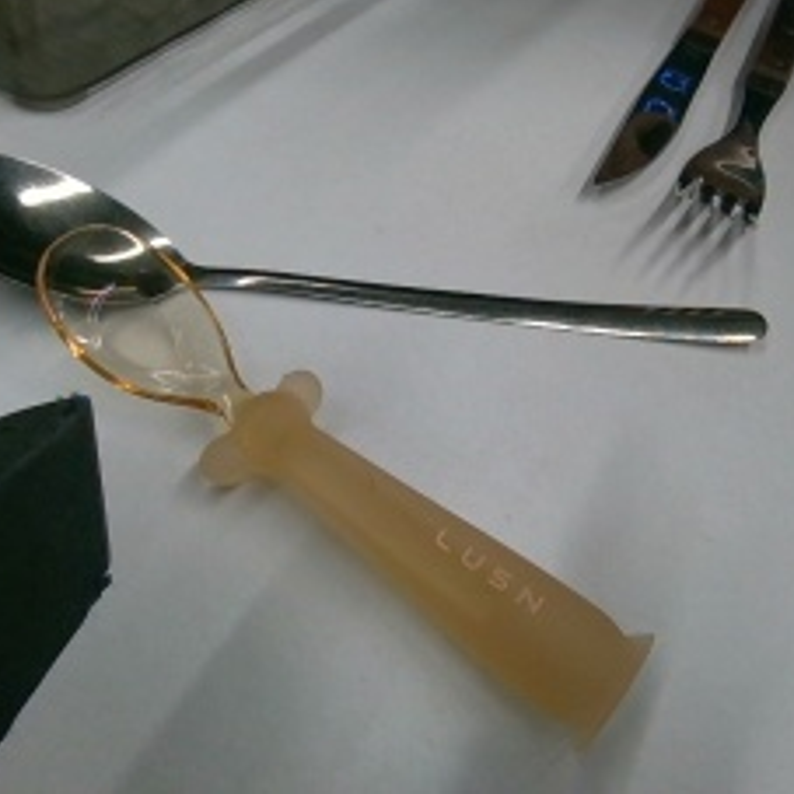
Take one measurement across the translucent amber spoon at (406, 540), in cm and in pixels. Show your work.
Physical size ≈ 12.9 cm
Opposite edges: (47, 256), (615, 705)
Apparent size = √((615 − 47)² + (705 − 256)²) = 724 px
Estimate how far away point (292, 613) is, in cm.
12.7
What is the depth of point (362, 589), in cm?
13.2
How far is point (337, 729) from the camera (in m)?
0.117
